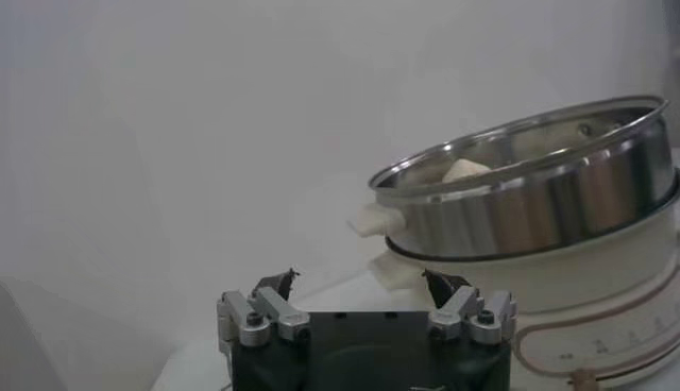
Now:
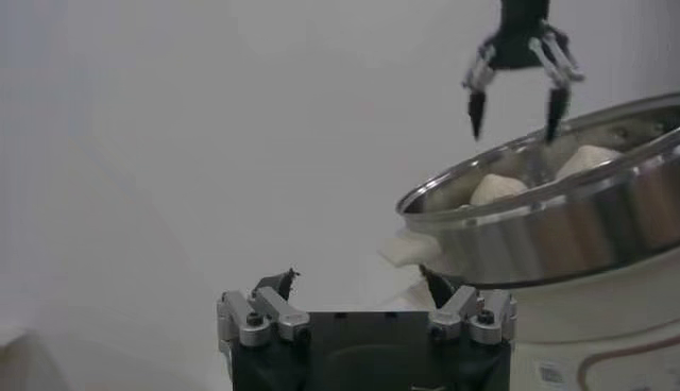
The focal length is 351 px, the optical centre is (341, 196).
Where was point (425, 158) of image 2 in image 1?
[403, 141]
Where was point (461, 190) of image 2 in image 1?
[433, 172]
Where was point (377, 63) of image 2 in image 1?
[364, 40]
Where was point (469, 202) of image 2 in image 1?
[438, 182]
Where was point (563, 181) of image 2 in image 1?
[522, 164]
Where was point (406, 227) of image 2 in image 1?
[375, 201]
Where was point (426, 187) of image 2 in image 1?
[400, 166]
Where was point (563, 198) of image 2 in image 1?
[521, 180]
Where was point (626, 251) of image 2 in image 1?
[570, 233]
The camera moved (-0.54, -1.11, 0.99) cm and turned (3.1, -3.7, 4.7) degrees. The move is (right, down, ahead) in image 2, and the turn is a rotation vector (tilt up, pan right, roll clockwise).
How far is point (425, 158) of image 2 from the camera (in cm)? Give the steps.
Match in image 1: (403, 141)
Lens distortion: small
With the camera's turn undone = (403, 141) rotated by (-3.1, 3.7, -4.7) degrees = (422, 154)
Shift in y = 154 - 158 = -4 px, too small to triangulate
Depth ≈ 68.6 cm
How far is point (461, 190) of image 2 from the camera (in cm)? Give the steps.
Match in image 1: (433, 172)
Lens distortion: small
With the camera's turn undone = (433, 172) rotated by (-3.1, 3.7, -4.7) degrees = (456, 182)
Shift in y = 182 - 190 = -8 px, too small to triangulate
Depth ≈ 47.7 cm
